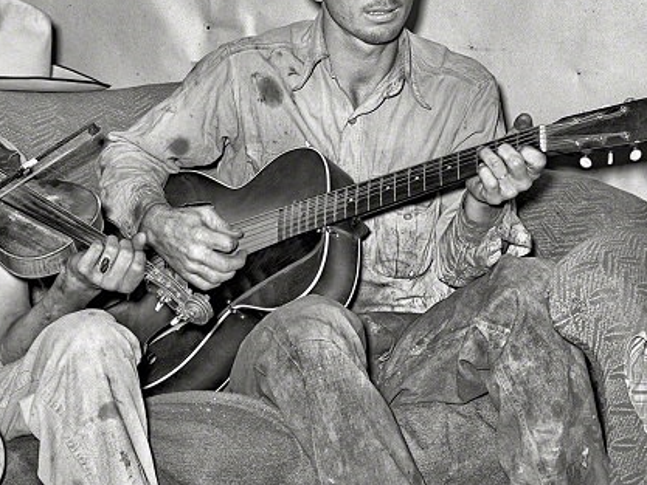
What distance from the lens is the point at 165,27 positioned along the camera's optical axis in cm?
399

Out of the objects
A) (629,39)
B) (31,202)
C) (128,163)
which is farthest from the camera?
(629,39)

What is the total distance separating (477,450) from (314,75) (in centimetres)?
75

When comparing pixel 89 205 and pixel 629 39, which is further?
pixel 629 39

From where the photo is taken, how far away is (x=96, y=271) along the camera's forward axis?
8.22ft

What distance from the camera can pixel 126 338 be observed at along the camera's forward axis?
2.44 m

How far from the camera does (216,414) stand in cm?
258

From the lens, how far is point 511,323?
8.83 ft

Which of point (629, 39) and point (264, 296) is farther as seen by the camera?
point (629, 39)

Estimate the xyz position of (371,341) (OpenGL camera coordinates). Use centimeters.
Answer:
(8, -17, -288)

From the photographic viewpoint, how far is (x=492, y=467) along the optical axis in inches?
109

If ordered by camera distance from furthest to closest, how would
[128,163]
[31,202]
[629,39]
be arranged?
[629,39] > [128,163] > [31,202]

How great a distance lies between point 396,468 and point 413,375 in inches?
10.7

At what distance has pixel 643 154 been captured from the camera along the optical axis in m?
2.68

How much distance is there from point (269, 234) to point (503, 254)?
1.29ft

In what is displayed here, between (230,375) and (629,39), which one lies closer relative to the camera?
(230,375)

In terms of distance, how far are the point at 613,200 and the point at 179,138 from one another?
822mm

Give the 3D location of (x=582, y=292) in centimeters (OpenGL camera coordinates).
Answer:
(41, -8, -268)

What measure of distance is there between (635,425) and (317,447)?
497 millimetres

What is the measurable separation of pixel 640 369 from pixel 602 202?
0.64 meters

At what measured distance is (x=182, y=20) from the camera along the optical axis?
3.98 meters

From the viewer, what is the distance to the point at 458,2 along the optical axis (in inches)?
148

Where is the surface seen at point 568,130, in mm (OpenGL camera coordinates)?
(384, 175, -2648)
